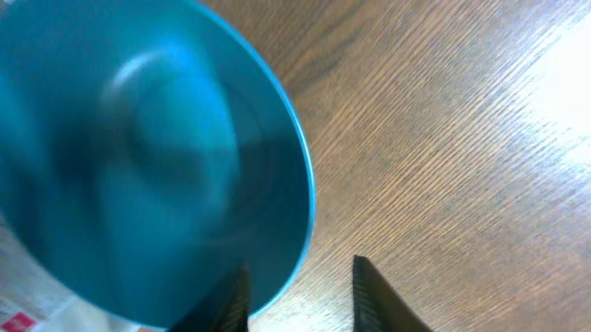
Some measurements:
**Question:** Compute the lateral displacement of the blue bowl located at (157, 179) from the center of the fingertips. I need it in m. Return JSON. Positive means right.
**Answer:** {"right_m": -0.091}

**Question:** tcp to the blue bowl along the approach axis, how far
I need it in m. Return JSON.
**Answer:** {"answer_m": 0.104}

